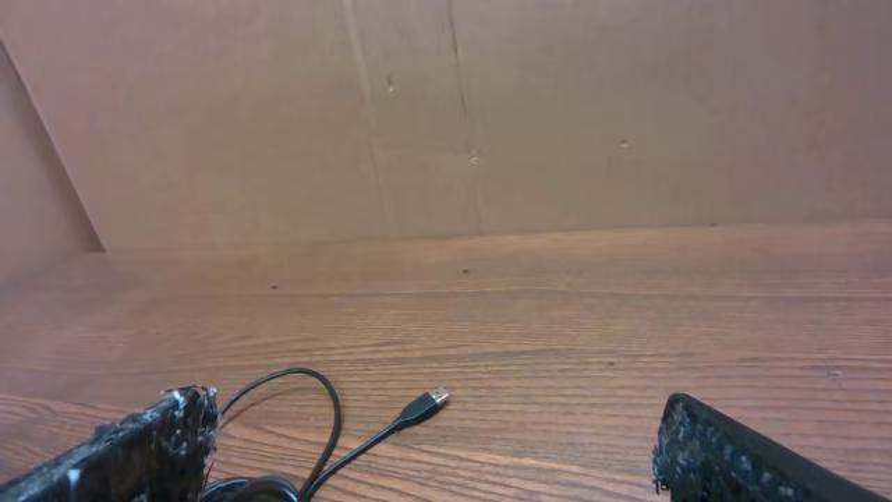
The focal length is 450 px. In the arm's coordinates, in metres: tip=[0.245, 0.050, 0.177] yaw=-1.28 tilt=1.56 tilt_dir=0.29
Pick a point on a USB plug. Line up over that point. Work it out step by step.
USB plug: at (425, 406)
Spot straight below the gripper: below the image
Gap right in the image ≈ -0.044 m
Gap up in the image ≈ 0.197 m
Image right, in the arm's axes = (cos(yaw), sin(yaw)) = (cos(-1.28), sin(-1.28)) = (0.287, -0.958)
Image up, in the arm's axes = (-sin(yaw), cos(yaw)) = (0.958, 0.287)
Move = gap right * image right + gap up * image up = -0.044 * (0.287, -0.958) + 0.197 * (0.958, 0.287) = (0.176, 0.099) m
New position = tip + move = (0.245, 0.050) + (0.176, 0.099) = (0.421, 0.149) m
Distance to move = sqrt(0.176^2 + 0.099^2) = 0.202 m
Already lined up (within 0.02 m)? 0.202 >= 0.02, so no
